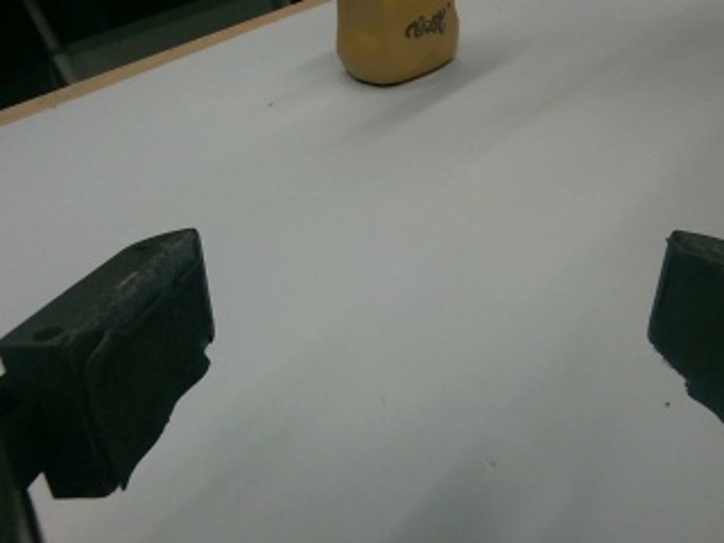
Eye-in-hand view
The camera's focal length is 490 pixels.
The depth at the point at (308,270) is 0.207 meters.
The distance from the point at (435,313) to the point at (421,487) is 0.064 meters.
In this image, the depth of the point at (421,487) is roughly 0.135 meters.
The direct distance between the point at (80,213) and the point at (308,270) works out to 0.140 meters.
